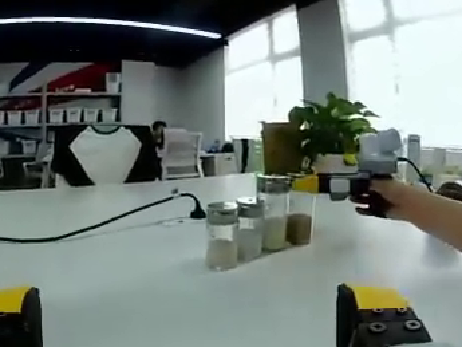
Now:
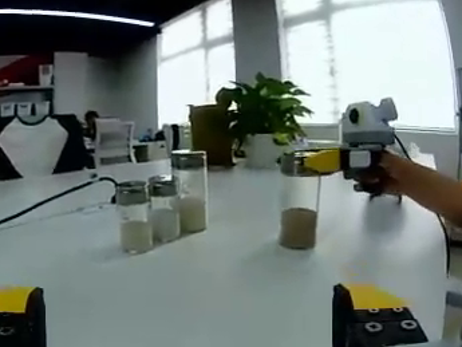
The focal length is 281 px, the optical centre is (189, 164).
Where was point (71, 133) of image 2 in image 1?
[144, 143]
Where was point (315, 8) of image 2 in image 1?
[379, 23]
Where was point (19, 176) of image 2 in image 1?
[91, 183]
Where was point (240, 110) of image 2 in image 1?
[312, 129]
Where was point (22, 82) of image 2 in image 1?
[88, 88]
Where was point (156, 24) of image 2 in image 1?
[222, 36]
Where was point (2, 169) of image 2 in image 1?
[74, 175]
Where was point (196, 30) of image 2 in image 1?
[262, 43]
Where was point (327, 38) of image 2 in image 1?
[392, 54]
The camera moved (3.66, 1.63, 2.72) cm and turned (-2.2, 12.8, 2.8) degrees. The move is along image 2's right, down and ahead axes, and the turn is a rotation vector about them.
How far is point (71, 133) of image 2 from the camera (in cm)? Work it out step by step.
In image 1: (144, 143)
Lens distortion: too large to triangulate
Depth ≈ 117.3 cm
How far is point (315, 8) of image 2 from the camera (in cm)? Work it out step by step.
In image 1: (379, 23)
Lens distortion: too large to triangulate
Depth ≈ 230.9 cm
